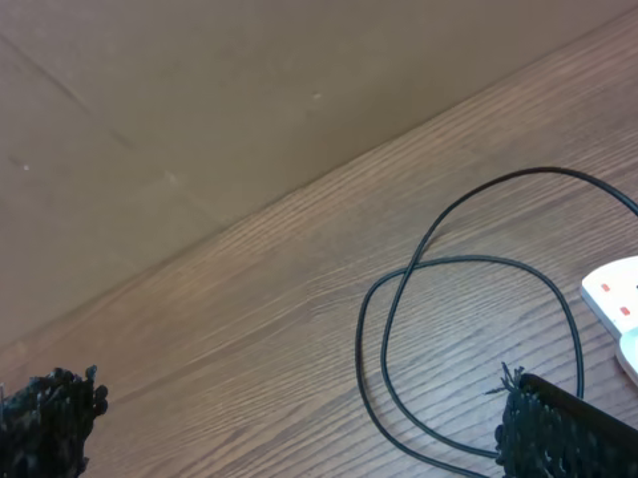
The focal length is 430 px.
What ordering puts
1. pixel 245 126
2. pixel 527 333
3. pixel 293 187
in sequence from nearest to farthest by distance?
1. pixel 527 333
2. pixel 245 126
3. pixel 293 187

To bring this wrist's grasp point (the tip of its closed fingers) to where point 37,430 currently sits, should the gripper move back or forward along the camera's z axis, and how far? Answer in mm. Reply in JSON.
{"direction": "back", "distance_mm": 21}

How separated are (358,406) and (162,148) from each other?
33.5 centimetres

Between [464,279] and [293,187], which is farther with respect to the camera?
[293,187]

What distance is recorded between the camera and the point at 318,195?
0.549 m

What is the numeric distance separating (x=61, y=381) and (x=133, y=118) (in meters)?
0.395

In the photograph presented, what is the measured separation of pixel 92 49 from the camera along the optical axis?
36.3cm

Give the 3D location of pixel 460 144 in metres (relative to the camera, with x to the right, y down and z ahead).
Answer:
(0.162, -0.109, 0.500)

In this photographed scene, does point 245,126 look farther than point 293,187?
No

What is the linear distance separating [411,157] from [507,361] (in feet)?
0.826

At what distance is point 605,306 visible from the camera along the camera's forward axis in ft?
1.160

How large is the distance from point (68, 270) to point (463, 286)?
50.0 centimetres

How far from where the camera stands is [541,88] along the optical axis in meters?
0.490

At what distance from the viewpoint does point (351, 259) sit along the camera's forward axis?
490 mm

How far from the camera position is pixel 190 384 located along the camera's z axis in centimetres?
50.3

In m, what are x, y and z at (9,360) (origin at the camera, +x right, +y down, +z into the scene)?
(-0.484, 0.191, 0.651)

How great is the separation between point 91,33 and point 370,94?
0.918ft

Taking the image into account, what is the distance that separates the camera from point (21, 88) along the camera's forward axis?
37.0 centimetres

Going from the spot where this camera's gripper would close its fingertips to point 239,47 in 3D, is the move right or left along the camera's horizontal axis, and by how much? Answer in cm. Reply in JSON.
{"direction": "left", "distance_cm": 7.0}

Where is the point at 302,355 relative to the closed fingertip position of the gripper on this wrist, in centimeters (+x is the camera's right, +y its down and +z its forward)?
(-1.4, 9.0, 36.9)

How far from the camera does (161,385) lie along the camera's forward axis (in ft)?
1.700

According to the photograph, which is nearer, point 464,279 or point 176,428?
point 464,279

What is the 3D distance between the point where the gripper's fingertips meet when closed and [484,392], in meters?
0.339

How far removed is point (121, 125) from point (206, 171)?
0.108 metres

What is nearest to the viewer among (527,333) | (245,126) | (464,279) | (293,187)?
(527,333)

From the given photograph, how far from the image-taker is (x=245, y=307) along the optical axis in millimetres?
519

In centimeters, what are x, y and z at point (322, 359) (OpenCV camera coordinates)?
(0.3, 12.6, 45.3)
